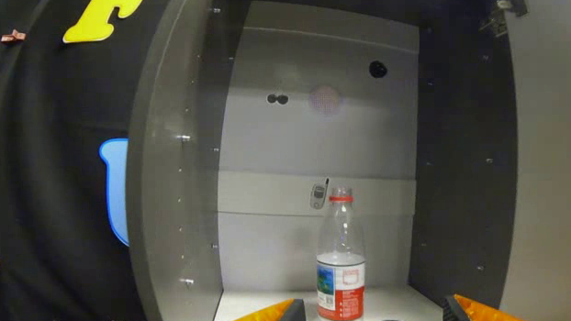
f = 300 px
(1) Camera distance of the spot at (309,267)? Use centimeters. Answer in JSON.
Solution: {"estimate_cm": 49.3}
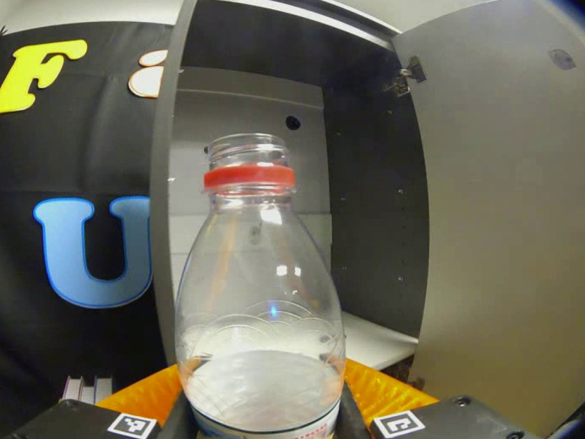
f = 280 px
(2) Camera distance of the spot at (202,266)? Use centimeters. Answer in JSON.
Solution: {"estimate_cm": 8.4}
